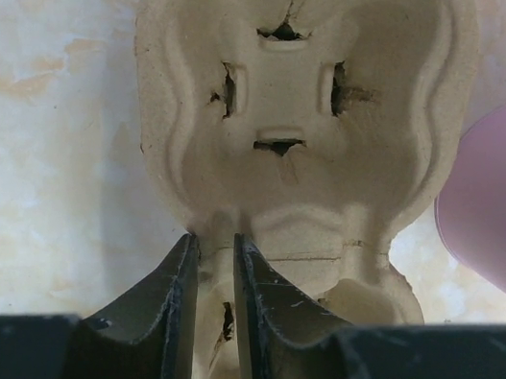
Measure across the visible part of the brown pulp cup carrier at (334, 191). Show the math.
Real span ≈ 9.2 cm
Edges: (160, 191), (438, 191)
Apparent span = 438 - 160 = 278 px
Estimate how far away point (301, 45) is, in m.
0.159
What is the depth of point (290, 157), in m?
0.168
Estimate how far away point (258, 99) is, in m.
0.168
